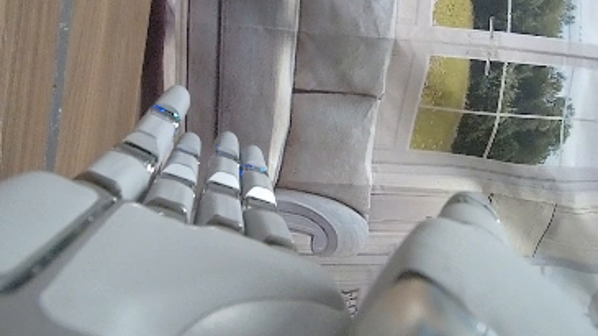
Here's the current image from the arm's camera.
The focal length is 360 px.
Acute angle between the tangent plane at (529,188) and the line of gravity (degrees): 12
